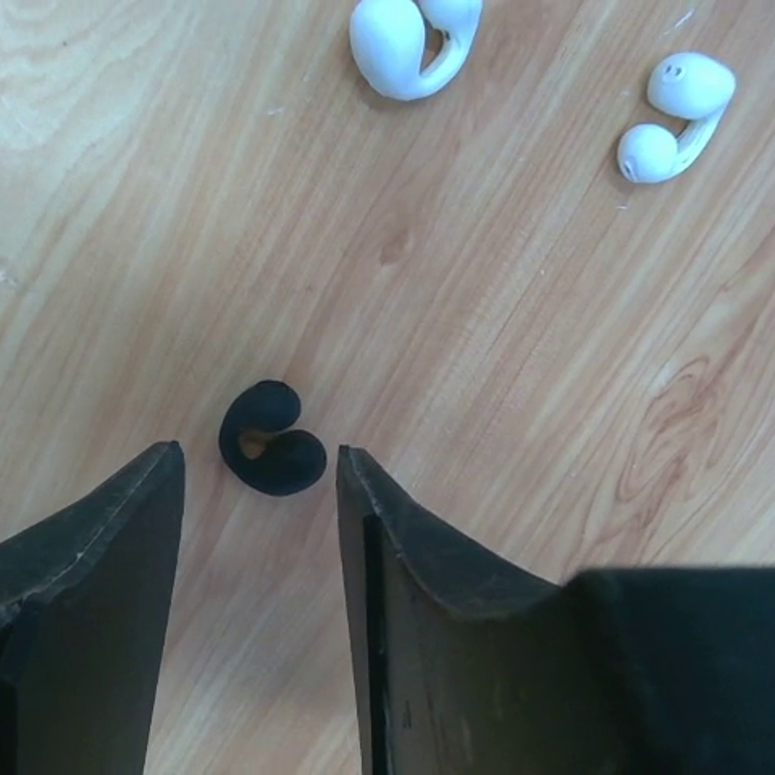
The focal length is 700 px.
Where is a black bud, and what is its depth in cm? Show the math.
Location: (293, 465)
Edge pixels: (243, 392), (293, 493)
Size in pixels = √((293 - 243)² + (493 - 392)²) = 113 px
Real size ≈ 2.8 cm
Depth = focal length × real size / size in pixels = 700 × 2.8 / 113 = 17.3 cm
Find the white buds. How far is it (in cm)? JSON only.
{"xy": [674, 110], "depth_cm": 15.2}
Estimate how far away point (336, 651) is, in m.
0.196
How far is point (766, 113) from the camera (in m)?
0.167
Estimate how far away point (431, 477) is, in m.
0.183
